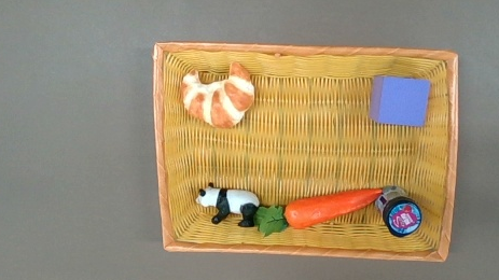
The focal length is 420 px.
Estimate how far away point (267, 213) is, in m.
0.599
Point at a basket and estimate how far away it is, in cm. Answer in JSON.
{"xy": [306, 140], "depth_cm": 61.4}
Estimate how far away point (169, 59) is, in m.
0.561
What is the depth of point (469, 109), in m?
0.605
